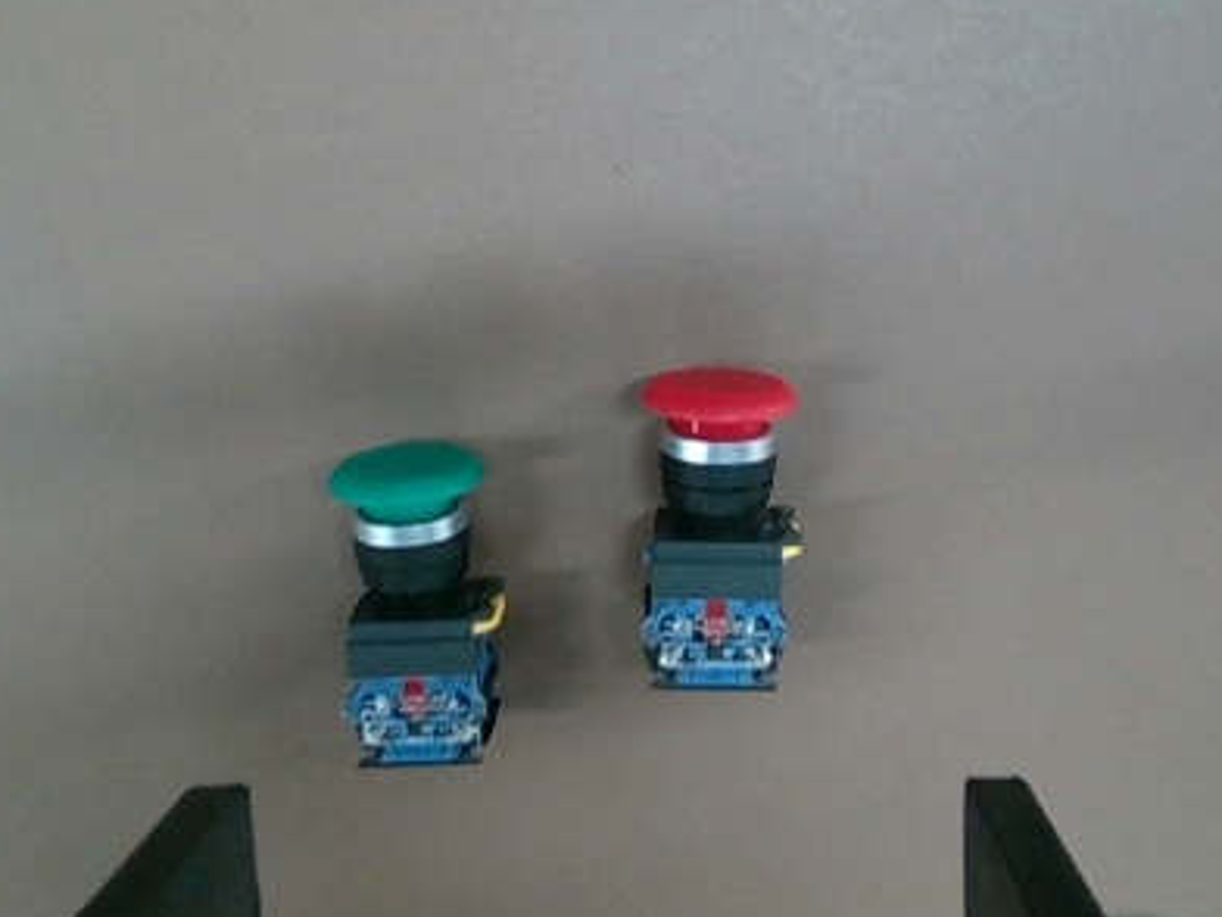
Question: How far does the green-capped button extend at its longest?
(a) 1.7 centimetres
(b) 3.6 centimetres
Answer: (b)

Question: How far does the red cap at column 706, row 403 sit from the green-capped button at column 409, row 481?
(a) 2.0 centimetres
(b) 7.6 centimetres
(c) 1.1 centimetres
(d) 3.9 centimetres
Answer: (b)

